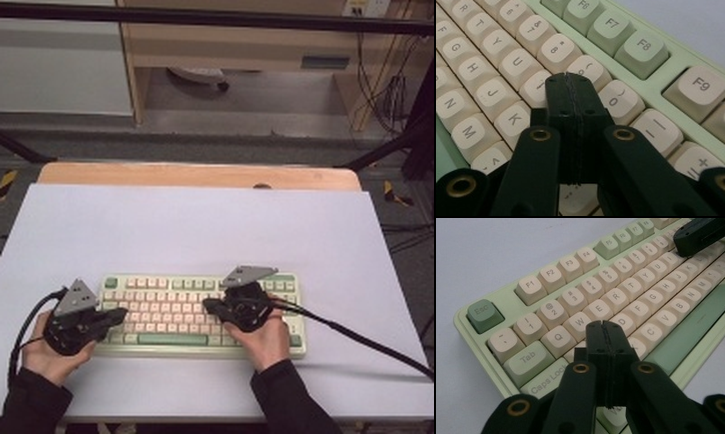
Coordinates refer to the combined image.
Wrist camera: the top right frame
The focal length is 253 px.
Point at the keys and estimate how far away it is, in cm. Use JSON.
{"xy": [519, 66], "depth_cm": 12.5}
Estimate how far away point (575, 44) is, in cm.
12.4
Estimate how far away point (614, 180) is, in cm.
6.2
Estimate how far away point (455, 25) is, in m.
0.15
